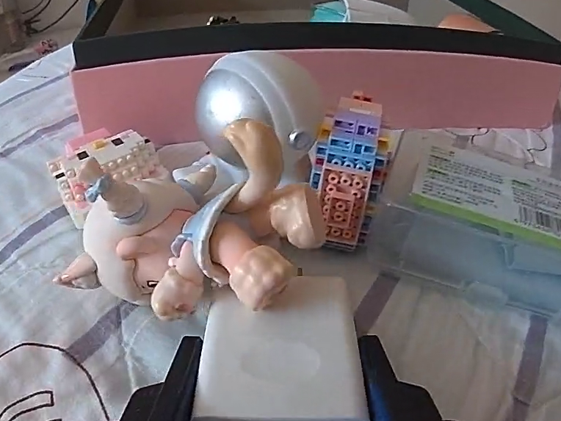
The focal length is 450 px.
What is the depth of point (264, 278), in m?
0.11
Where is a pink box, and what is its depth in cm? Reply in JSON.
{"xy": [423, 88], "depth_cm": 22.2}
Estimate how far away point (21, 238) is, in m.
0.16
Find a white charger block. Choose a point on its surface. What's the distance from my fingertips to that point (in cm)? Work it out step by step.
Where the fingertips would meet: pixel (275, 350), depth ≈ 13.1 cm
White charger block: pixel (280, 380), depth ≈ 9.6 cm
Ahead = object depth − fingertip depth = 9.6 − 13.1 = -3.5 cm
Right of the fingertips ≈ 0.1 cm
Down from the fingertips ≈ -0.2 cm
Straight-line distance = √(ahead² + right² + down²) = √((-3.5)² + 0.1² + (-0.2)²) = 3.5 cm
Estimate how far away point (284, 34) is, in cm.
19.5
